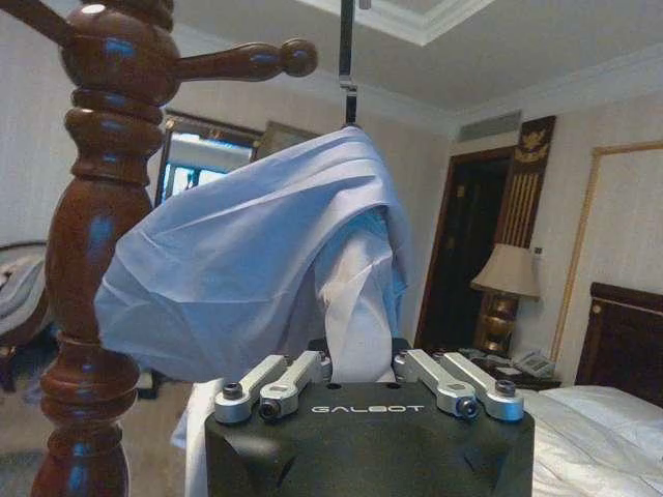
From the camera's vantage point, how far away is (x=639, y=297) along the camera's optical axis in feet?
6.81

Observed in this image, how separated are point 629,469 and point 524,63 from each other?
2.40 m

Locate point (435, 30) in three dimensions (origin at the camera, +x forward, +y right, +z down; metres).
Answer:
(2.495, 0.628, -1.376)

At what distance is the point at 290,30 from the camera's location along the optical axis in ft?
8.99

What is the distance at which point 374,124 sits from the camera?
365.6cm

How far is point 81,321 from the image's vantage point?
32.6 cm

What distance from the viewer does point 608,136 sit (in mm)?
2430

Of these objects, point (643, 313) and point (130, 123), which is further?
point (643, 313)

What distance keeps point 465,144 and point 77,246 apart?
150.50 inches

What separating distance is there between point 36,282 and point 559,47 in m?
3.34

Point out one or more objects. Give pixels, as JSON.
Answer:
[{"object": "turned wooden stand", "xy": [87, 311]}]

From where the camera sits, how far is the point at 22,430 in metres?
1.99

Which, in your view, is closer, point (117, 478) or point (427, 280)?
point (117, 478)

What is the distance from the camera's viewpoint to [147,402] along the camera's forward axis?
2375 mm

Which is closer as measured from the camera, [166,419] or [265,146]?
[166,419]

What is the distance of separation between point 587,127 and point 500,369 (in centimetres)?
162.0

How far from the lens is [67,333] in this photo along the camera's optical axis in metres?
0.33

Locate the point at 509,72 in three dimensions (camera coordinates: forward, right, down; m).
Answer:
(2.835, 1.227, -1.267)
